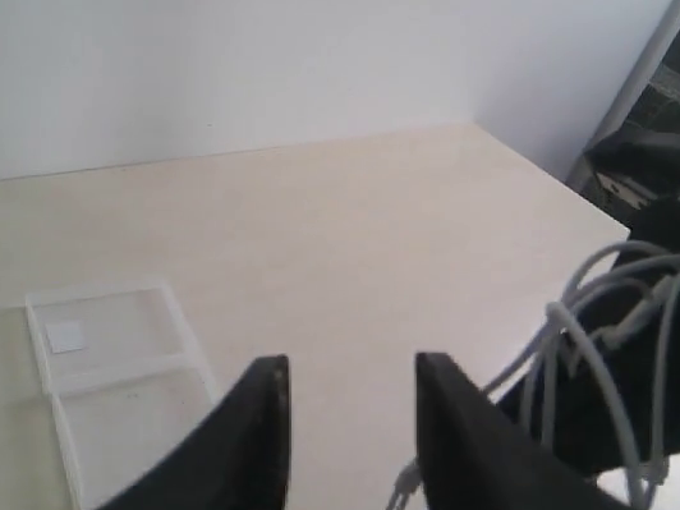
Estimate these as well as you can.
Input: I'm trying to figure out if the point at column 552, row 171 or the case located at column 104, row 362 is closer to the camera. Which?
Output: The case located at column 104, row 362 is closer.
Input: How far off is the point at column 665, row 79 from the case located at column 104, row 362 in centimetres?
Output: 339.5 centimeters
Input: Seen from the camera, which is farther off, the point at column 580, row 134 or the point at column 441, row 131?
Output: Looks like the point at column 580, row 134.
Input: If I'm looking through this camera, how far away is the point at column 280, row 275 in centimetres?
Output: Somewhere near 63.3 centimeters.
Input: I want to know how far the point at column 486, row 148 is from the camera. In centimetres, please.
Output: About 105.3 centimeters from the camera.
Input: which of the point at column 579, row 486 and the point at column 665, row 79 does the camera see from farther away
Output: The point at column 665, row 79, it's more distant.
Input: Find the distance between the point at column 280, row 275 and the point at column 552, row 171. In centimetres, please.
Output: About 104.2 centimeters.
